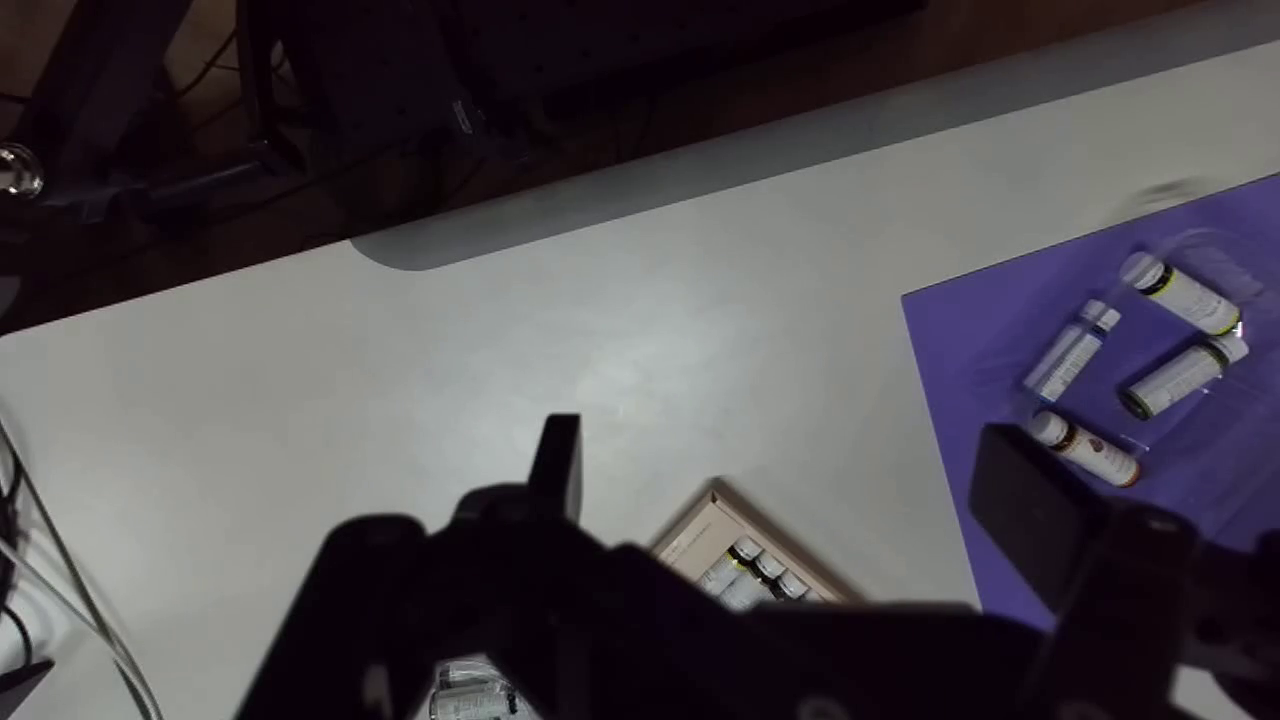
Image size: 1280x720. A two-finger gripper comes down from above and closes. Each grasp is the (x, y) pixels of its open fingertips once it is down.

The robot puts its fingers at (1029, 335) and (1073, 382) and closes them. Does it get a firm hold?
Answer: Yes

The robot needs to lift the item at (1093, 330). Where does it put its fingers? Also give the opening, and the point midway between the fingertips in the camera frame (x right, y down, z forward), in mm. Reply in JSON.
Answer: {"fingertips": [[1018, 341], [1099, 358]], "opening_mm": 59, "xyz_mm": [293, -10, 519]}

